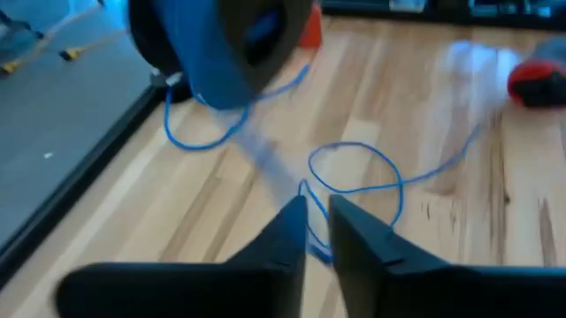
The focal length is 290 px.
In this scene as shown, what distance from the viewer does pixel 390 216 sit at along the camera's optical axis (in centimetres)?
27.7

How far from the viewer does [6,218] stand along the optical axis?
142.9cm

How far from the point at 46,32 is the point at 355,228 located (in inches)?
145.02

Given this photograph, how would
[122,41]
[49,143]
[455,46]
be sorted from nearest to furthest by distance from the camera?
1. [455,46]
2. [49,143]
3. [122,41]

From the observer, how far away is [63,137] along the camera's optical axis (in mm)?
1757

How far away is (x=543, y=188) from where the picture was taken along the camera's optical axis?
0.890ft

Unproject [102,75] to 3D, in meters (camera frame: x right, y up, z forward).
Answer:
(-1.382, 0.652, 2.137)

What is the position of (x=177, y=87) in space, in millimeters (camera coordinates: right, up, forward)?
(-157, 107, 413)

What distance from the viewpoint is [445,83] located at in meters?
0.37

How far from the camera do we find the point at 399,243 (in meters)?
0.07

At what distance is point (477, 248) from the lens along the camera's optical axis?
249mm

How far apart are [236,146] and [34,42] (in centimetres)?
333.8

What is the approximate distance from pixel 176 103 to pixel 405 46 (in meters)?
0.35

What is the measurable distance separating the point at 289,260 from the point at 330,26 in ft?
1.65

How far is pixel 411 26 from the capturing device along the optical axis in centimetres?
45.4

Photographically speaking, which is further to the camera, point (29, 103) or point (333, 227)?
point (29, 103)

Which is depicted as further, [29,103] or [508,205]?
[29,103]

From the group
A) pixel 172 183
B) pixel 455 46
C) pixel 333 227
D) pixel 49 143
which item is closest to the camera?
pixel 333 227

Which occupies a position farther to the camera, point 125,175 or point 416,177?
point 125,175

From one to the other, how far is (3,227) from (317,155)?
1.81m

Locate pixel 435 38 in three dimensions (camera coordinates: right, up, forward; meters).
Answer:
(0.226, 0.186, 0.427)

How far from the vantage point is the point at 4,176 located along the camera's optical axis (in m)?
1.61

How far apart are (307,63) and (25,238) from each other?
410 millimetres
